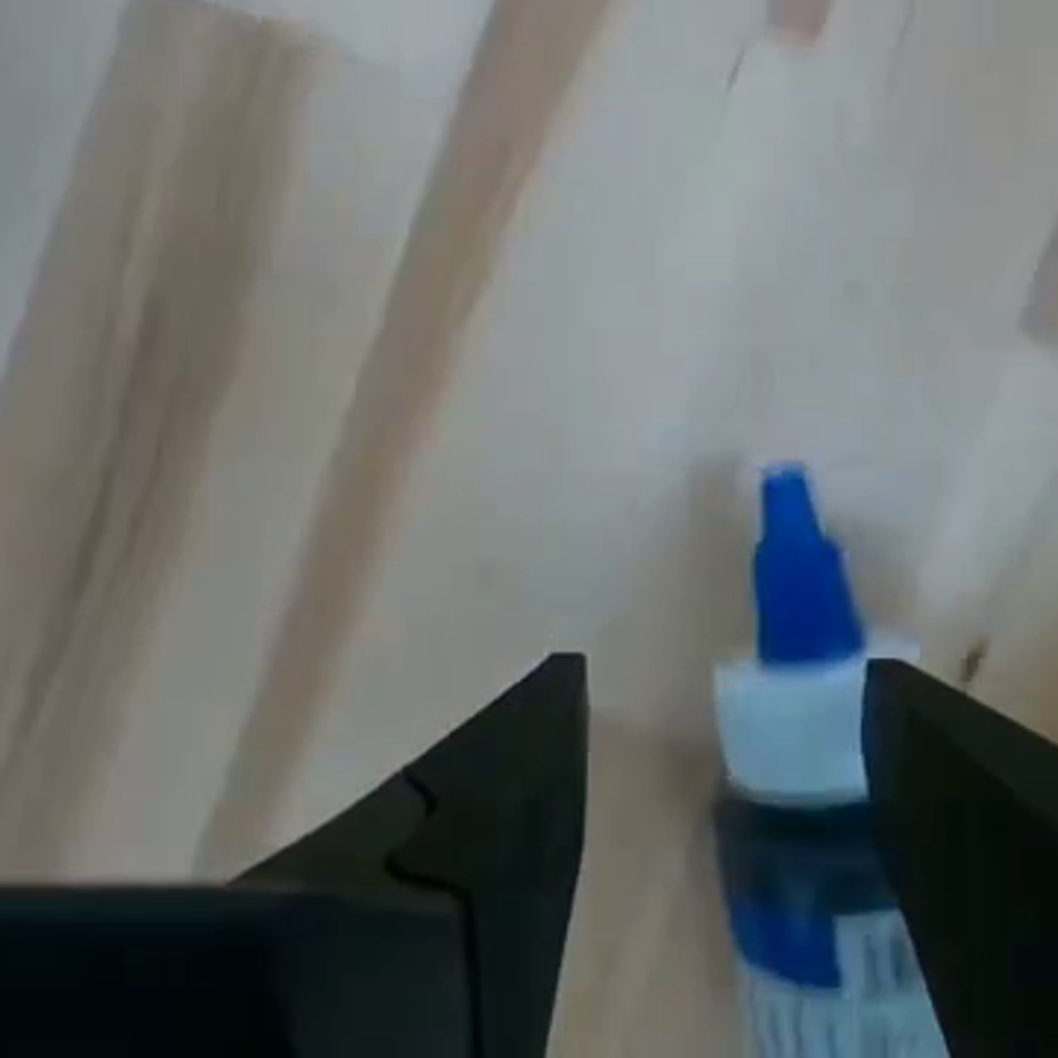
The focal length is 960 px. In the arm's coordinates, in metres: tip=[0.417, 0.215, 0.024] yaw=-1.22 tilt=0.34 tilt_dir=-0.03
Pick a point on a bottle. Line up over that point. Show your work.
Bottle: at (836, 1003)
Going straight down, the gripper lands at: (704, 668)
Offset right in the image: about 0.014 m
Offset up in the image: about -0.038 m
Image right, in the arm's axes = (cos(yaw), sin(yaw)) = (cos(-1.22), sin(-1.22)) = (0.344, -0.939)
Image up, in the arm's axes = (-sin(yaw), cos(yaw)) = (0.939, 0.344)
Move = offset right * image right + offset up * image up = 0.014 * (0.344, -0.939) + (-0.038) * (0.939, 0.344) = (-0.031, -0.026) m
New position = tip + move = (0.417, 0.215) + (-0.031, -0.026) = (0.386, 0.189) m
Distance to move = sqrt((-0.031)^2 + (-0.026)^2) = 0.040 m
Lined up before moving (within 0.02 m)? 0.040 >= 0.02, so no
